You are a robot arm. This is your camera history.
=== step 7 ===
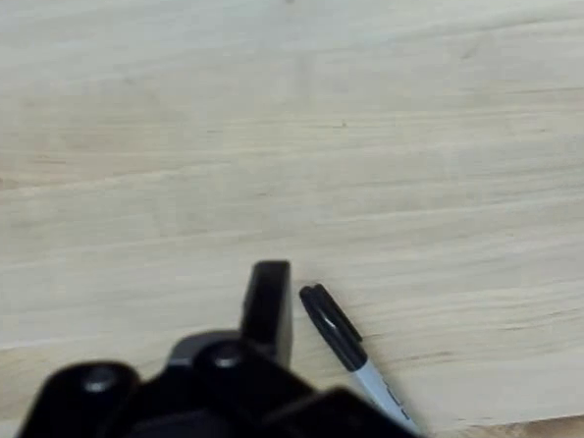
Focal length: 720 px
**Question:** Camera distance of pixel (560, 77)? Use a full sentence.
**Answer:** Looking through the camera, pixel (560, 77) is about 308 mm away.

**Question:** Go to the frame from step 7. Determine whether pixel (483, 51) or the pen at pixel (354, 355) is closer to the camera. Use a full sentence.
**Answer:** Of the pen at pixel (354, 355) and pixel (483, 51), the one nearer the lens is pixel (483, 51).

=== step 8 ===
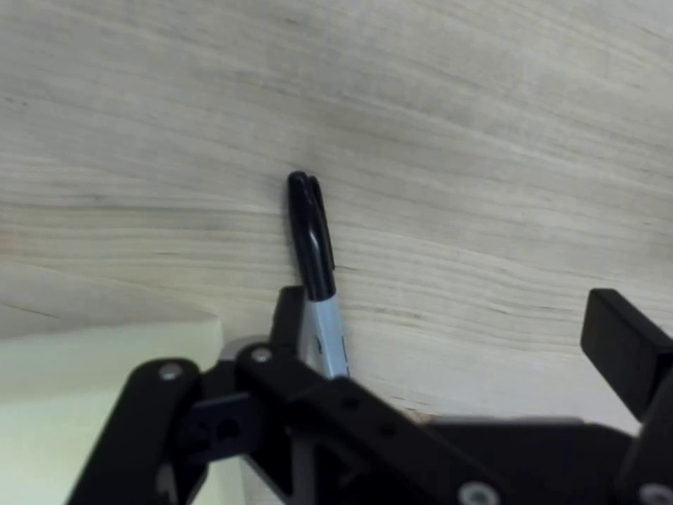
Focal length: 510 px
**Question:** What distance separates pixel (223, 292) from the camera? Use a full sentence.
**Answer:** The distance from the camera to pixel (223, 292) is 207 mm.

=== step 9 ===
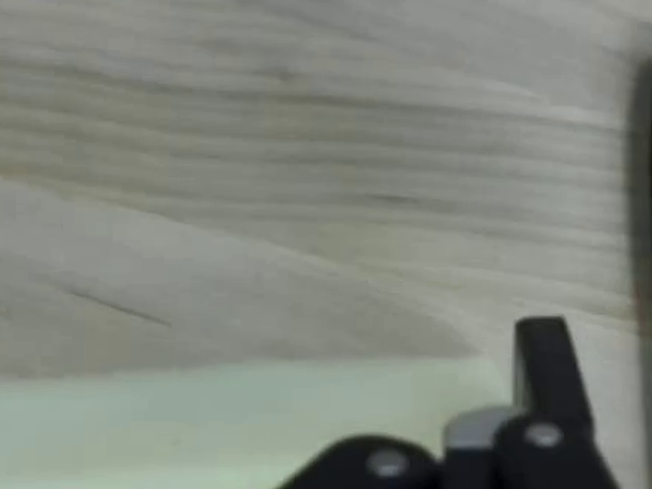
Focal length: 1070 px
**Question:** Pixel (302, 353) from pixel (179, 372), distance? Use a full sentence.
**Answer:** A straight line from pixel (302, 353) to pixel (179, 372) would be 24 mm long.

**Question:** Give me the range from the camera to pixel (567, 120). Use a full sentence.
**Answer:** Along the camera's viewing axis, pixel (567, 120) is 206 mm out.

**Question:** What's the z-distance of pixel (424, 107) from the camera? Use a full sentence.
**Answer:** The range from the camera to pixel (424, 107) is 204 mm.

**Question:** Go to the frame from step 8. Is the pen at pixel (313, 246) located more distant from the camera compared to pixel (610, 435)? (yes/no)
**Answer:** yes

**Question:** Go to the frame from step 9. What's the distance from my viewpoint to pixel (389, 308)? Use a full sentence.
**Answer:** The camera sees pixel (389, 308) at a depth of 215 mm.

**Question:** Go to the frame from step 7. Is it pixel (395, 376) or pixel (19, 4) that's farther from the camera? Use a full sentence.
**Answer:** Between pixel (395, 376) and pixel (19, 4), the one lying at greater depth is pixel (395, 376).

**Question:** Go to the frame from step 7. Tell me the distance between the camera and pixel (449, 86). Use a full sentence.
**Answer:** Looking through the camera, pixel (449, 86) is about 313 mm away.

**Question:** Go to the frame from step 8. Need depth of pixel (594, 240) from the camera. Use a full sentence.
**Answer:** Relative to the camera, pixel (594, 240) sits at a depth of 215 mm.

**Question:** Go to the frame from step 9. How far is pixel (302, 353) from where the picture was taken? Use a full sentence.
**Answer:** From the lens, pixel (302, 353) is about 216 mm away.

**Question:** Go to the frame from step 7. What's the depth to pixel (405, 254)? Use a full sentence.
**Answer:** Along the camera's viewing axis, pixel (405, 254) is 345 mm out.

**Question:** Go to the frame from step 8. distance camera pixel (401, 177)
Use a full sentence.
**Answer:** The distance between the camera and pixel (401, 177) comes out to 197 mm.

